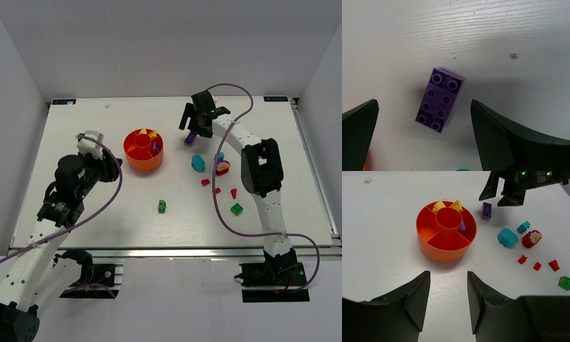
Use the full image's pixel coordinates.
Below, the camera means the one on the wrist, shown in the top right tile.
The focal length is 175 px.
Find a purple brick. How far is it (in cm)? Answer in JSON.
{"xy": [438, 100], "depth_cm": 17.5}
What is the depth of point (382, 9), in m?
0.191
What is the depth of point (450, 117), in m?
0.196
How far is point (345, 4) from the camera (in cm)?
20.3
